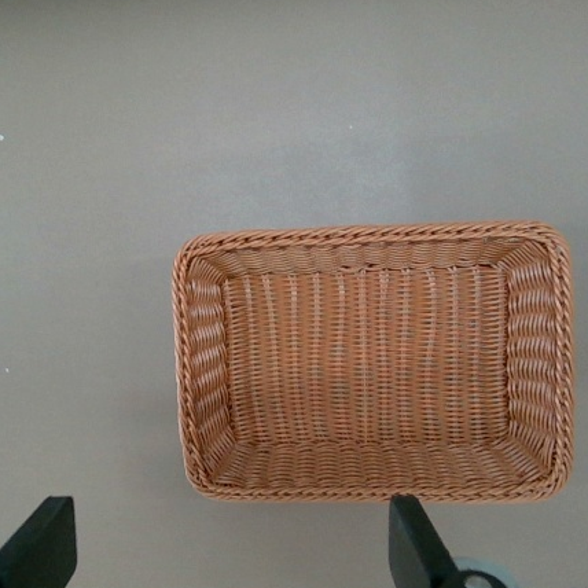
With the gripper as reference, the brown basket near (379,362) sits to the right.
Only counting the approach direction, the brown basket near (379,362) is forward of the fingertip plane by 0.352 meters.
